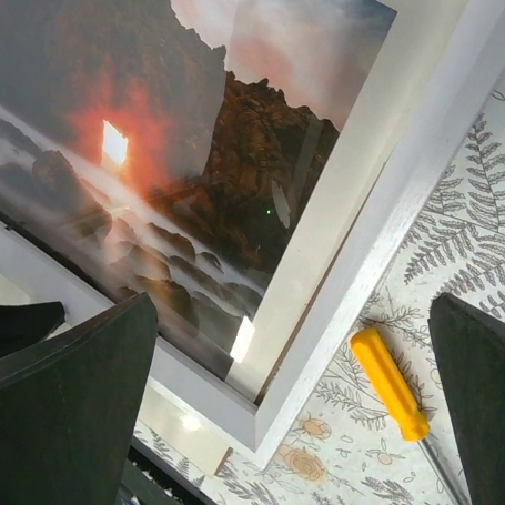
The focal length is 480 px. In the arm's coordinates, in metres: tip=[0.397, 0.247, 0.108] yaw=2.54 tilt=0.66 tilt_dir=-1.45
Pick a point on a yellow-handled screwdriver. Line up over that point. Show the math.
Yellow-handled screwdriver: at (382, 372)
Spot straight below the gripper: (387, 210)
Offset right in the picture ~ 0.006 m
Offset up in the picture ~ -0.086 m
Picture right, in the arm's axes = (cos(yaw), sin(yaw)) = (cos(2.54), sin(2.54)) = (-0.824, 0.566)
Picture up, in the arm's axes = (-sin(yaw), cos(yaw)) = (-0.566, -0.824)
Move = offset right * picture right + offset up * picture up = 0.006 * (-0.824, 0.566) + (-0.086) * (-0.566, -0.824) = (0.044, 0.074) m
Goal = tip + move = (0.397, 0.247) + (0.044, 0.074) = (0.441, 0.321) m
Distance to move = sqrt(0.044**2 + 0.074**2) = 0.086 m
Lined up to begin with (within 0.02 m)? 0.086 >= 0.02, so no
